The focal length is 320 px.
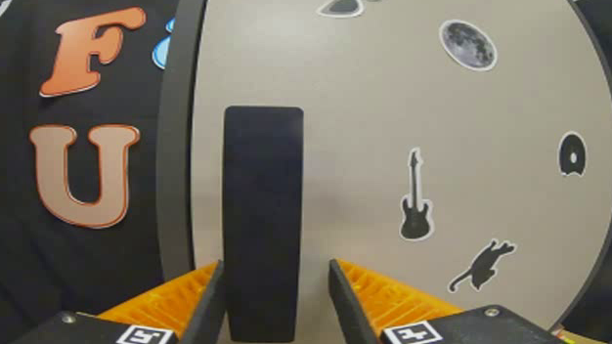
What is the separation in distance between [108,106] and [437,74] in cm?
76.6

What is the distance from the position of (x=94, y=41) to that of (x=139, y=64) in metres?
0.17

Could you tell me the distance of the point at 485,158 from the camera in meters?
0.17

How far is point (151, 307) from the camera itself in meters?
0.09

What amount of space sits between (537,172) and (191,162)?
0.744 feet

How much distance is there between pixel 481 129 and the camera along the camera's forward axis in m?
0.17

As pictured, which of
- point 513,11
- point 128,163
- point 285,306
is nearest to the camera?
point 285,306

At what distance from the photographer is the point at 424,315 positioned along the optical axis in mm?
93

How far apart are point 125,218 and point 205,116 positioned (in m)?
0.68

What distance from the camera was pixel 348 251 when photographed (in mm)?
158

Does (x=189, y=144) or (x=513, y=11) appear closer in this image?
(x=189, y=144)

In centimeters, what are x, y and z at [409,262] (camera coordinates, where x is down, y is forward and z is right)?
(5.9, 16.3, 5.9)

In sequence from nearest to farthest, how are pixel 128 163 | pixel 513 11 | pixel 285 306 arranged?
1. pixel 285 306
2. pixel 513 11
3. pixel 128 163

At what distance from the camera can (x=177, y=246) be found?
0.461ft

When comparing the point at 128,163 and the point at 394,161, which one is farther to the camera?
the point at 128,163

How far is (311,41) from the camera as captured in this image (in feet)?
0.52

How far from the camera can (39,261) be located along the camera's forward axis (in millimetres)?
596

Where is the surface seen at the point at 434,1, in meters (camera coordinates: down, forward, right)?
(-0.131, 0.174, 0.094)

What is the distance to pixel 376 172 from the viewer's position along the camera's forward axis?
0.16m

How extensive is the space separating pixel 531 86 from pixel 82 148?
863mm

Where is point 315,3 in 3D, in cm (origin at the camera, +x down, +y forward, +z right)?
(-11.3, 16.1, 0.8)

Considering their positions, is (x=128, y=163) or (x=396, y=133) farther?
(x=128, y=163)

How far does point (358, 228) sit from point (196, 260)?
0.277 ft
